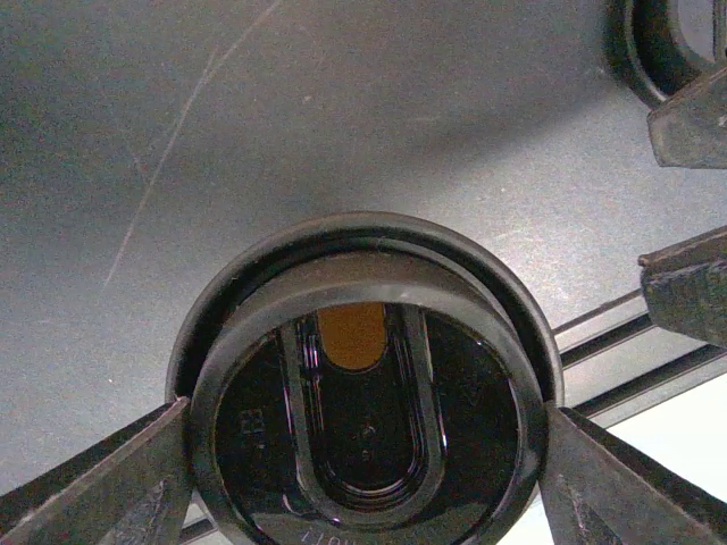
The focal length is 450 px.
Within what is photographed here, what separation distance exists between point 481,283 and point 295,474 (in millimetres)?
57

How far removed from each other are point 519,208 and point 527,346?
0.122m

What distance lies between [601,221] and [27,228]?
0.267 metres

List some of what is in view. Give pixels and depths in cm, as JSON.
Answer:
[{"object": "black lid", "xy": [364, 454], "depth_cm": 9.5}]

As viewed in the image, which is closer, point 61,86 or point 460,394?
point 460,394

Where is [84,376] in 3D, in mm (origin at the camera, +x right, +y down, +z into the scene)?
(-134, 48, 212)

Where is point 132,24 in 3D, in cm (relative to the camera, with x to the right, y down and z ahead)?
(-10.1, -10.9, 19.1)

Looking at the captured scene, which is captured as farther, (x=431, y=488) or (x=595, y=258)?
(x=595, y=258)

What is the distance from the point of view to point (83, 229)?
7.95 inches

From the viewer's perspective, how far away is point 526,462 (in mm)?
90

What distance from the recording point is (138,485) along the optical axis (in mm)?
72

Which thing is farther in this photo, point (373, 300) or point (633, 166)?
point (633, 166)

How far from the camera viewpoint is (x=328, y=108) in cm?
19.9

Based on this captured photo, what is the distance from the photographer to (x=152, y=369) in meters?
0.212

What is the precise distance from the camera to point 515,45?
0.651 ft

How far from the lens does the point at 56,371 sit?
0.692 feet

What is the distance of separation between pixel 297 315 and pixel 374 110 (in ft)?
0.473

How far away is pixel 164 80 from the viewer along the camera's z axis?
0.194 meters
